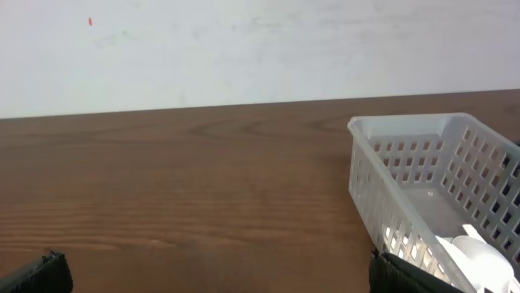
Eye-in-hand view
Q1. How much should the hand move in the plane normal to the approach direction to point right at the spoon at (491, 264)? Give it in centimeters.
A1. Right 22.7 cm and down 12.2 cm.

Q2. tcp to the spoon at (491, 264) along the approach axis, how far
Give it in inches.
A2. About 4.9 in.

